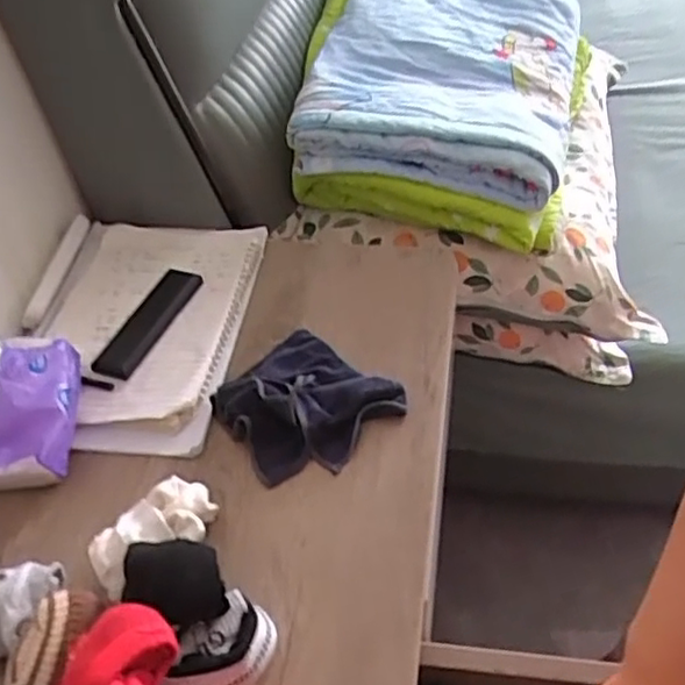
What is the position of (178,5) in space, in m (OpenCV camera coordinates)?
(-0.231, -0.477, 1.037)

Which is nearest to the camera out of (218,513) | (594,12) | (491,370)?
(218,513)

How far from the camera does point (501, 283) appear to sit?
0.840m

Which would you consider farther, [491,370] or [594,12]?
[594,12]

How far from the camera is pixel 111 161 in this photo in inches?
31.53

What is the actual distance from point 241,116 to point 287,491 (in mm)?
427

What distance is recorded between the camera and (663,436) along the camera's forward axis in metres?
0.948

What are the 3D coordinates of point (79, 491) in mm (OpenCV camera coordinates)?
(-224, 127, 648)

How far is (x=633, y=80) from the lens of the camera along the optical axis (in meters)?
1.254

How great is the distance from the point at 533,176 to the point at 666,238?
420mm

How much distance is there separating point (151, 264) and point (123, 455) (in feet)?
0.707

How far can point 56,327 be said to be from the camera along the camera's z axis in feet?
2.397

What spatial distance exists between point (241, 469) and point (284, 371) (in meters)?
0.093

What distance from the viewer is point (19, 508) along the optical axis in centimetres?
63.8

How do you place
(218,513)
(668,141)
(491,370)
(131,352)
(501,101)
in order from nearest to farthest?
(218,513) < (131,352) < (501,101) < (491,370) < (668,141)

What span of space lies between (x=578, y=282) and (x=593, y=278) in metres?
0.018

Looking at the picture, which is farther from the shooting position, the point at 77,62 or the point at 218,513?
the point at 77,62

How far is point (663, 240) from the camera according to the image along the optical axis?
3.503 ft

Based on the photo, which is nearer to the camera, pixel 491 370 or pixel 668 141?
pixel 491 370

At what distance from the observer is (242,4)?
1.142m

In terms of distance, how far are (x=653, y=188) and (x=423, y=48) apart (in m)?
0.476

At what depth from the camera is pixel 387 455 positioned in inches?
24.96

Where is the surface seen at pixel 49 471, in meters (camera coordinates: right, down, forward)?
(-0.237, 0.104, 0.616)
